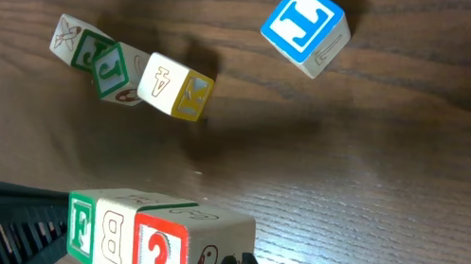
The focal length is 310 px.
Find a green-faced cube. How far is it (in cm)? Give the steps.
Location: (117, 66)
Edge pixels: (113, 101), (124, 43)
Size in pixels = sqrt((124 - 113)**2 + (101 - 43)**2) = 59 px
True size ~ 3.8 cm
Distance from the camera = focal length * true size / size in pixels = 310 * 3.8 / 59 = 20.0 cm
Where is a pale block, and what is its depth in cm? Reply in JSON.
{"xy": [305, 27], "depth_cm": 14.3}
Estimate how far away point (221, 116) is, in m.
0.199
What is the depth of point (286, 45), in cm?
14.7
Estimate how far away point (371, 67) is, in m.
0.158
